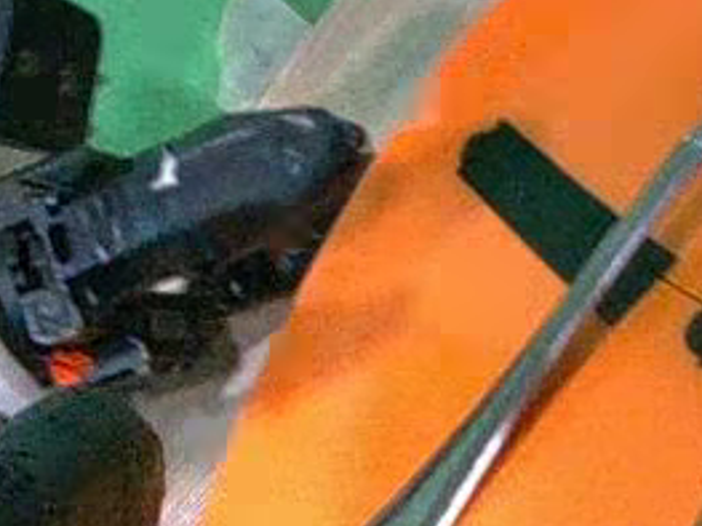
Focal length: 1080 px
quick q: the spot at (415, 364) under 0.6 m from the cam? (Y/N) Y.
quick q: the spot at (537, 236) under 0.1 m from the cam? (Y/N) N.
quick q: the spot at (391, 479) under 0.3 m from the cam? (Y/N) Y.
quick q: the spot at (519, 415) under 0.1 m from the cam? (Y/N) N.
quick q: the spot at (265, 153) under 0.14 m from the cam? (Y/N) N.
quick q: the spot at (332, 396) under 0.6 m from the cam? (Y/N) Y.
